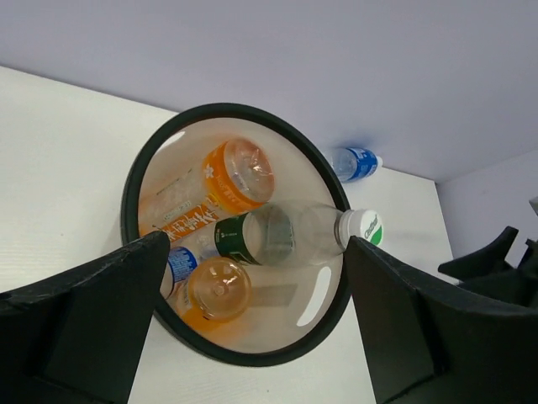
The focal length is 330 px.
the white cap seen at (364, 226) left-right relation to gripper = right
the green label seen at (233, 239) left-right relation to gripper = left
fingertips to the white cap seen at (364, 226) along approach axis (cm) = 7.6
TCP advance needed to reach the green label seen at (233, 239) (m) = 0.079
